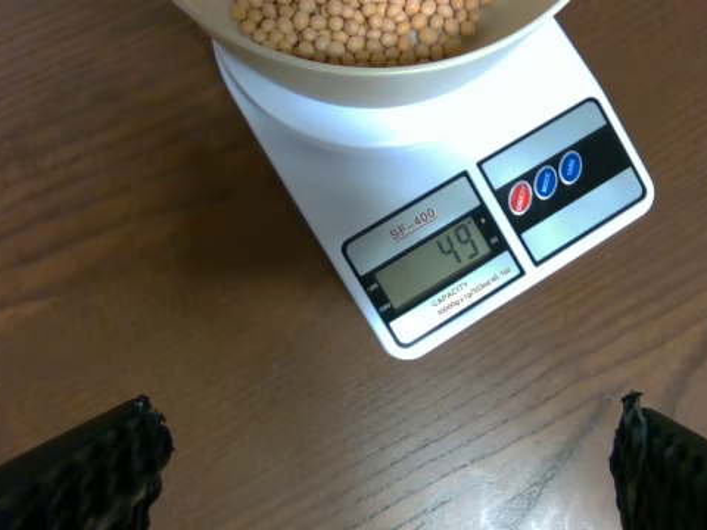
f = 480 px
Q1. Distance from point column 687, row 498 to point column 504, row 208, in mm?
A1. 156 millimetres

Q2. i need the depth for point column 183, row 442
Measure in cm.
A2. 22.6 centimetres

